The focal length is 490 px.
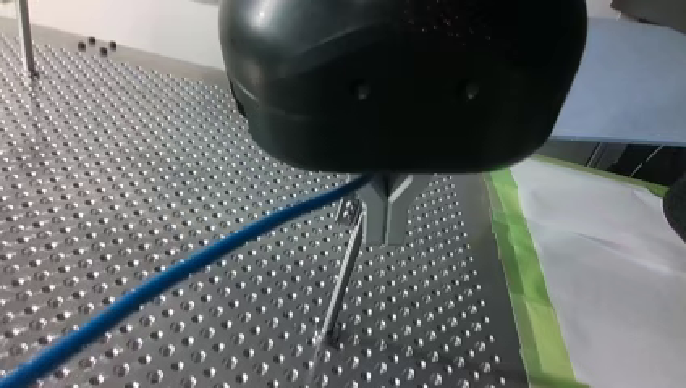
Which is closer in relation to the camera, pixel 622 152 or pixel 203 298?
pixel 203 298

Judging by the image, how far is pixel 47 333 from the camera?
0.302 meters

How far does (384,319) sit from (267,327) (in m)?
0.091

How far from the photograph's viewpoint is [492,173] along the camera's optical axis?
64.5 cm

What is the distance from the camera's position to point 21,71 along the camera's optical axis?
0.568 m

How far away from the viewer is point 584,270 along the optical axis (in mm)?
517

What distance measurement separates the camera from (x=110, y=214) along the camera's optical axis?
406 millimetres

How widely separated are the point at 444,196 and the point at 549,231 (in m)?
0.125

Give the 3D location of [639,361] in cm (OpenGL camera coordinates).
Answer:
(24.8, -12.9, -41.9)

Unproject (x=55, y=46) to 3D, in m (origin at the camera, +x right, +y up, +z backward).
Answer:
(-0.386, 0.216, -0.650)

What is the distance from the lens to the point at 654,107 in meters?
0.800

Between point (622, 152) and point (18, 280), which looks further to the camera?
point (622, 152)

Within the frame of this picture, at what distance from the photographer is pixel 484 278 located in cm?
45.2

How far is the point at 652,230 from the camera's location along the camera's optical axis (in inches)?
25.81

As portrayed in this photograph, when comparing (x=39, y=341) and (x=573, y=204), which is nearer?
(x=39, y=341)

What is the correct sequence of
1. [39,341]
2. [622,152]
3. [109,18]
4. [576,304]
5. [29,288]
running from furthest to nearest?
1. [622,152]
2. [109,18]
3. [576,304]
4. [29,288]
5. [39,341]

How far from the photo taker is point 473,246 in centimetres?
49.2

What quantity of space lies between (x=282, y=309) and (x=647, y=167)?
3.505 feet

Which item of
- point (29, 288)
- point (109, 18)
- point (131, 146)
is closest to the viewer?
point (29, 288)

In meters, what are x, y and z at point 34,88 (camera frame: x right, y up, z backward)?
(-0.347, 0.134, -0.545)

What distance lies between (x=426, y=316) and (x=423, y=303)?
0.012 m

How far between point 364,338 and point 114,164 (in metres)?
0.290

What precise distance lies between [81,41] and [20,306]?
1.641ft
